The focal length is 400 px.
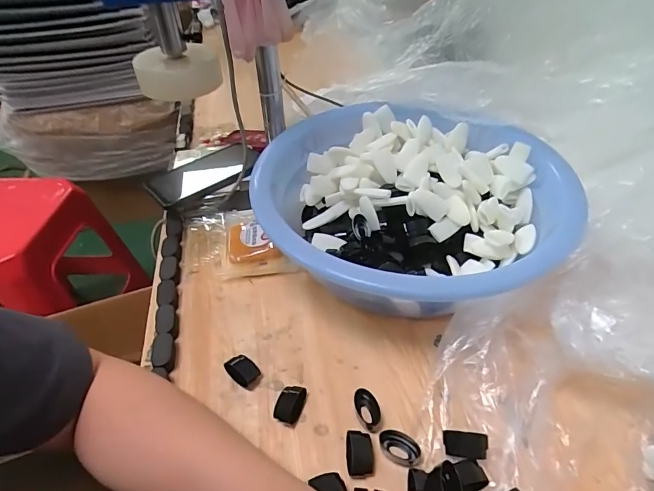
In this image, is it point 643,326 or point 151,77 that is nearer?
point 643,326

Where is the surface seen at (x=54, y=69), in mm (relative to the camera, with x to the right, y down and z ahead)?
(-861, -557, 1277)

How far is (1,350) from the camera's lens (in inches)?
10.00

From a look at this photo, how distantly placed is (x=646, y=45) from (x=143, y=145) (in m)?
1.360

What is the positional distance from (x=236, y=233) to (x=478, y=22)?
53.9 centimetres

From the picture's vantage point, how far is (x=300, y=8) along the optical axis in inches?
49.33

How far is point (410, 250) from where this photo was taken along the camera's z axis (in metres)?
0.473

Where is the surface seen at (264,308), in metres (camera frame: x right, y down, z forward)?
(-0.069, 0.071, 0.451)

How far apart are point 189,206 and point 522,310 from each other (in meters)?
0.426

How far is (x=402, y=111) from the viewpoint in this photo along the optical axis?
55.8cm

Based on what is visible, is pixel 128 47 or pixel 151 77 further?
pixel 128 47

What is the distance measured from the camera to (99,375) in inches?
12.15

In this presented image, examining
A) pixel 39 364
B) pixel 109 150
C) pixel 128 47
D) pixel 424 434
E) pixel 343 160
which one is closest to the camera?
pixel 39 364

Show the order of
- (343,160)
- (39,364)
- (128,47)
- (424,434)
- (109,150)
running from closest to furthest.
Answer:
(39,364), (424,434), (343,160), (128,47), (109,150)

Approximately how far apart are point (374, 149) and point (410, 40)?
17.28 inches

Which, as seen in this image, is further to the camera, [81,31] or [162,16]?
[81,31]

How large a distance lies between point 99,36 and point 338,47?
811 mm

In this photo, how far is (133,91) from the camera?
1330mm

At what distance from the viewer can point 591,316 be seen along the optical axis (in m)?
0.357

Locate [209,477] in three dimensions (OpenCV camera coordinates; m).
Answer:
(-0.075, 0.147, 0.256)

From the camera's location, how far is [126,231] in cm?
190.6

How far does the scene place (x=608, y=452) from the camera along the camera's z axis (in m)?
0.328

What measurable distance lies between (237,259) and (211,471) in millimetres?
251
